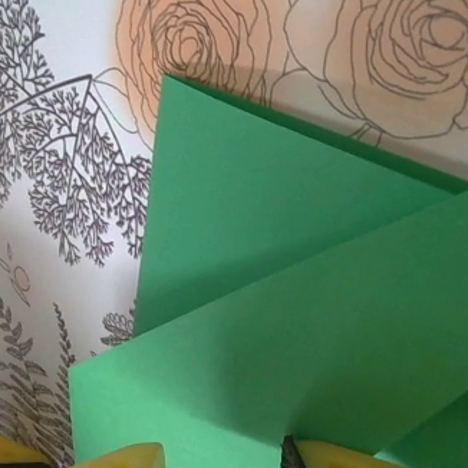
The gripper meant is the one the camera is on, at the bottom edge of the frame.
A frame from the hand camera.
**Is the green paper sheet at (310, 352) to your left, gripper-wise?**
nope

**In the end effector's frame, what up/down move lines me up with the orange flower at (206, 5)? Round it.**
7 cm up

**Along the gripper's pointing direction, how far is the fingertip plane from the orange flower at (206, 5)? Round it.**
about 4 cm

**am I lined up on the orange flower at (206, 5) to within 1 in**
nope

